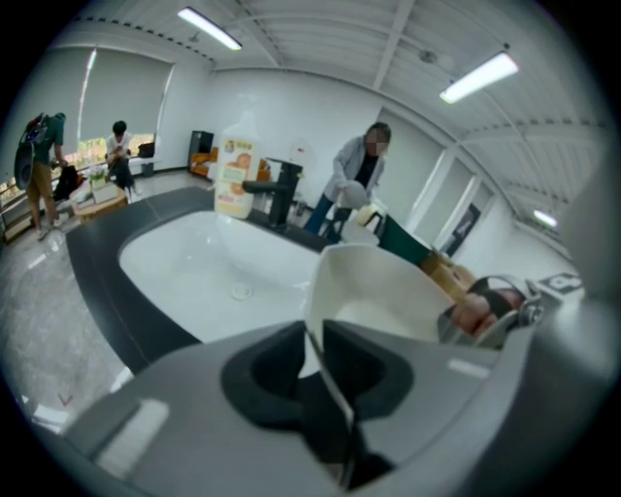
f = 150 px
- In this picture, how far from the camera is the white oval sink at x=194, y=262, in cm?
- It's 32.6 centimeters away.
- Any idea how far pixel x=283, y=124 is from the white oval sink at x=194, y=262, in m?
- I'd say 3.075 meters.
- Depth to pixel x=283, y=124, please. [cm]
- I'd say 225.8 centimeters.
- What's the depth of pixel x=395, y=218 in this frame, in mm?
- Pixel x=395, y=218 sits about 2847 millimeters away.
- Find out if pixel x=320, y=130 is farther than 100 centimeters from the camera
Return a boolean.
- True
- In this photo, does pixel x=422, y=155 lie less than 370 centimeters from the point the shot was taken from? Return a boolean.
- True
